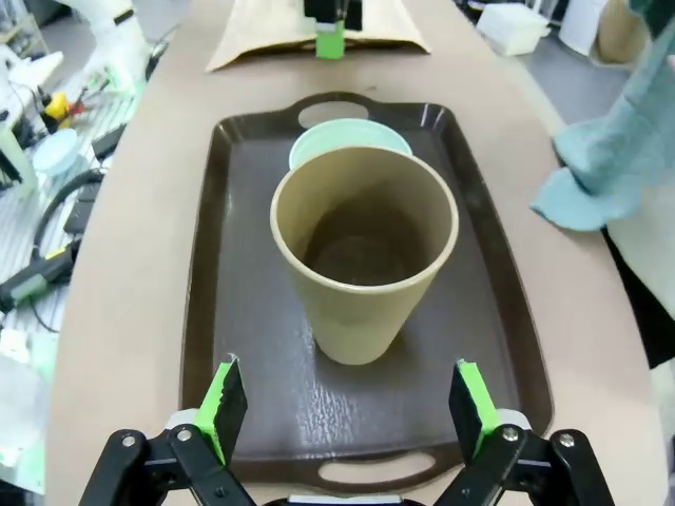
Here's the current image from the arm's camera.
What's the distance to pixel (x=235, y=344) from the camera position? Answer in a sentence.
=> Pixel (x=235, y=344) has a depth from the camera of 30.6 cm.
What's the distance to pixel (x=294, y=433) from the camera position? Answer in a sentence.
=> Pixel (x=294, y=433) has a depth from the camera of 26.9 cm.
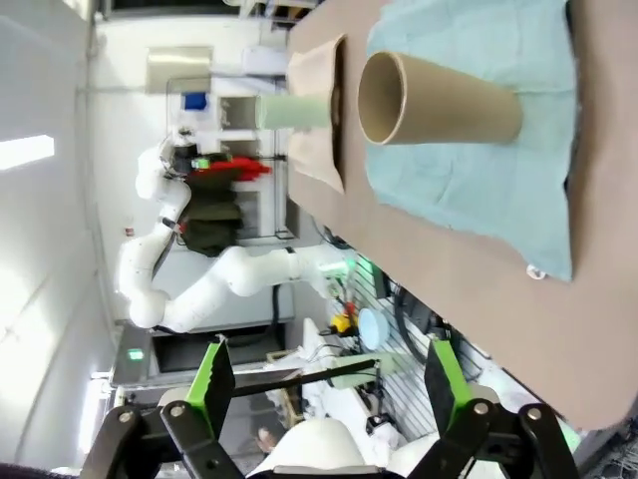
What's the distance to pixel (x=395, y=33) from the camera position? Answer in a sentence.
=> Pixel (x=395, y=33) has a depth from the camera of 50.1 cm.
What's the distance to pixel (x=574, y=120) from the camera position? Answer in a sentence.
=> Pixel (x=574, y=120) has a depth from the camera of 25.7 cm.
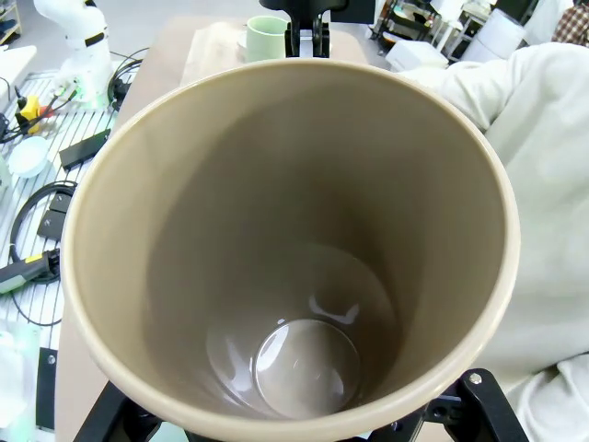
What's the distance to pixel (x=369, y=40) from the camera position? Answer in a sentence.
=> Pixel (x=369, y=40) has a depth from the camera of 271.2 cm.
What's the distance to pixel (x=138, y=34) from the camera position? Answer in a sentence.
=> Pixel (x=138, y=34) has a depth from the camera of 211.0 cm.
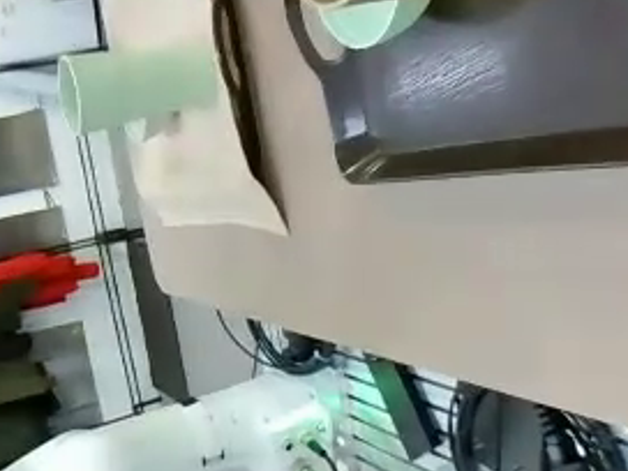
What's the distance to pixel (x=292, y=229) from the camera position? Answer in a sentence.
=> Pixel (x=292, y=229) has a depth from the camera of 82.7 cm.
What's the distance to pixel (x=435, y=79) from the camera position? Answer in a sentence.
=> Pixel (x=435, y=79) has a depth from the camera of 57.3 cm.
